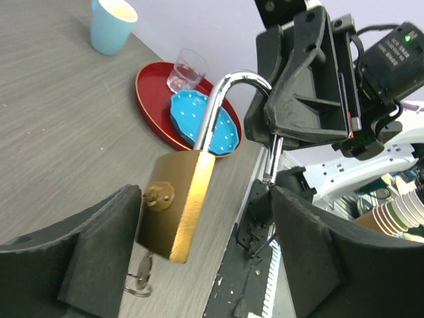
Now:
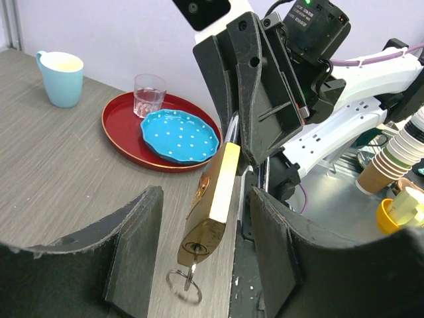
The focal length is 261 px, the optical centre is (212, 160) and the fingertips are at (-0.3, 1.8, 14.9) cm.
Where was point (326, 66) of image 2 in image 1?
[395, 108]
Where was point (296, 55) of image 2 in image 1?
[370, 89]
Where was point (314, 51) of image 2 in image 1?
[392, 92]
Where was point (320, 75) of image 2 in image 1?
[385, 115]
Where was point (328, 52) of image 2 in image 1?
[405, 95]
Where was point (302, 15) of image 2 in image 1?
[396, 52]
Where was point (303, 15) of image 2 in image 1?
[397, 53]
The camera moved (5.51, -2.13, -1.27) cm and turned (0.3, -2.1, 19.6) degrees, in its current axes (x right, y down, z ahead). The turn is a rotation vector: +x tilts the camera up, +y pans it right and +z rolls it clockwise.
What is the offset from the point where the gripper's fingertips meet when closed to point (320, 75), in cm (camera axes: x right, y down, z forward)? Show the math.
In image 1: (385, 115)
Lens distortion: small
Corrected for the turn = (385, 115) rotated by (-0.3, 2.1, -19.6) degrees = (373, 57)
Disparity in x = 373 - 320 = 53 px
Pixels from centre = 373 - 212 = 161 px
Depth = (focal length * move right - pixels from centre * move ahead) / disparity = (261 * 5.51 - 161 * (-1.27)) / 53 = (1438.11 - (-204.47)) / 53 = 1642.58 / 53 = 31.0 cm
Right of the camera = (x - centre x) * depth / focal length = (320 - 212) * 31.0 / 261 = 12.8 cm
Down from the camera = (y - centre y) * depth / focal length = (75 - 160) * 31.0 / 261 = -10.1 cm
Offset = (right, down, depth) - fingertips = (12.8, -10.1, 31.0) - (-0.3, 1.8, 14.9) = (13.1, -11.9, 16.1) cm
Would closing now pinch that exact spot? no
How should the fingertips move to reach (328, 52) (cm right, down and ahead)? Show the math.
In image 1: (405, 95)
Lens distortion: small
Corrected for the turn = (405, 95) rotated by (-0.3, 2.1, -19.6) degrees = (386, 31)
Disparity in x = 386 - 328 = 58 px
Pixels from centre = 386 - 212 = 174 px
Depth = (focal length * move right - pixels from centre * move ahead) / disparity = (261 * 5.51 - 174 * (-1.27)) / 58 = (1438.11 - (-220.98)) / 58 = 1659.09 / 58 = 28.6 cm
Right of the camera ≈ 12.9 cm
Down from the camera ≈ -12.0 cm
Offset = (right, down, depth) - fingertips = (12.9, -12.0, 28.6) - (-0.3, 1.8, 14.9) = (13.2, -13.8, 13.7) cm
Would closing now pinch that exact spot? no
